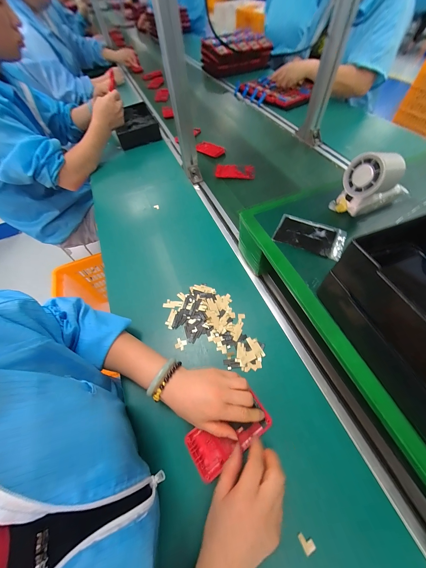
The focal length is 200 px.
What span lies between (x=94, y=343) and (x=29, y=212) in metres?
0.776

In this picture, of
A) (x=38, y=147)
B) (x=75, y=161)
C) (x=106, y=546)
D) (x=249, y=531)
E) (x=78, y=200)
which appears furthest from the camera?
(x=78, y=200)

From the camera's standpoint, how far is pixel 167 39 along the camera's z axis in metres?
0.354

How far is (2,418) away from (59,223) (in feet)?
2.920

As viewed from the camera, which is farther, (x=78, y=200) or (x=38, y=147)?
(x=78, y=200)

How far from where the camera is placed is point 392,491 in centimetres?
26.4

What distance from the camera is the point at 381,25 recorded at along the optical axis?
714 mm

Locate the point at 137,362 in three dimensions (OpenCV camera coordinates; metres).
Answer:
(-0.118, 0.122, 0.319)

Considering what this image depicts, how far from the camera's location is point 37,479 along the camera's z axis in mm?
153

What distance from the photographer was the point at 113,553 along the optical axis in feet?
0.517

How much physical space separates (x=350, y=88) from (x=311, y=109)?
37.5 centimetres

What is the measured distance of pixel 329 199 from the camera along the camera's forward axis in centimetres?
38.5

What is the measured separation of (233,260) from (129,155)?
57.5 cm

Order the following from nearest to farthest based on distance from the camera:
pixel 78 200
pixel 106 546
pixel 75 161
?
pixel 106 546, pixel 75 161, pixel 78 200

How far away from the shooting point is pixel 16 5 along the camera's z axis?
1025 mm

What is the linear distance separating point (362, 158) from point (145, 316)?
3.402 feet

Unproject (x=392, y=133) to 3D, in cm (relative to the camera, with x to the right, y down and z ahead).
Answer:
(73.1, -61.1, 83.2)

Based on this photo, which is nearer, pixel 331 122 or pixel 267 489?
pixel 267 489

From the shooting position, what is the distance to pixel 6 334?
7.77 inches

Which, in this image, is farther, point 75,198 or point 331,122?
point 331,122

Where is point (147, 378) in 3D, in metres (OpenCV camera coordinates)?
(-0.100, 0.144, 0.313)

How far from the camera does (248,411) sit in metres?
0.285

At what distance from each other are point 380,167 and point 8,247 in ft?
7.553
